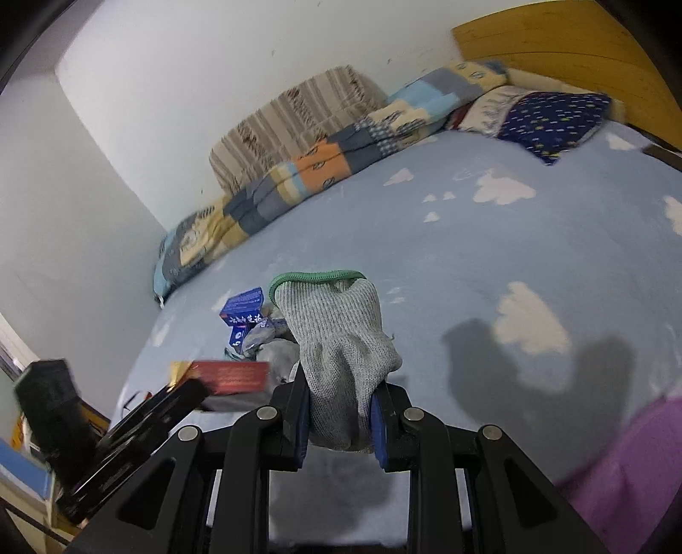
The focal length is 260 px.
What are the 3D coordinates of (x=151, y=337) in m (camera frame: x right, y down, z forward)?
(-0.763, 0.179, 0.878)

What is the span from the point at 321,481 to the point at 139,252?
1346 millimetres

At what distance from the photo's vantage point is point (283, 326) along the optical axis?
14.42 inches

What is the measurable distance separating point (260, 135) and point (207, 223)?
1.432 ft

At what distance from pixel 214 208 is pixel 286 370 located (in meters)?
1.12

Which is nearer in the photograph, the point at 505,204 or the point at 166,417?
the point at 166,417

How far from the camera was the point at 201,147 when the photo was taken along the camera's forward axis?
3.353 ft

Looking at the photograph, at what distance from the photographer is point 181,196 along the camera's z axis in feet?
3.84

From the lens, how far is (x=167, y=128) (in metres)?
0.92

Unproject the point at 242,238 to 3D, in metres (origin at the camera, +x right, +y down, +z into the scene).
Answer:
(-0.363, -0.219, 0.956)

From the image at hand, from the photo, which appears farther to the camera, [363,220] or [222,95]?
[222,95]

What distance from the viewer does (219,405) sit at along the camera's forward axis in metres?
0.16

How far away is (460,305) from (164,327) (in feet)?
3.26

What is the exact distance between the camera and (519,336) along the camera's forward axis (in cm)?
21.7

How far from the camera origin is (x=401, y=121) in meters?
0.70

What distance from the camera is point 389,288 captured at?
14.57 inches

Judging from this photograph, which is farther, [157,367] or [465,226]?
[157,367]

